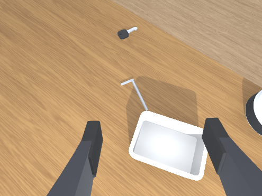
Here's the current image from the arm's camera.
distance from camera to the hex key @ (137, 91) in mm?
The depth of the hex key @ (137, 91) is 343mm.
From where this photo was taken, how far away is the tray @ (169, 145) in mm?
The tray @ (169, 145) has a depth from the camera of 310mm.
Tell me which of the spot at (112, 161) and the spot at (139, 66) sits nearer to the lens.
Checking the spot at (112, 161) against the spot at (139, 66), the one with less depth is the spot at (112, 161).
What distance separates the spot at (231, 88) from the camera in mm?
The distance between the camera and the spot at (231, 88) comes out to 343mm.
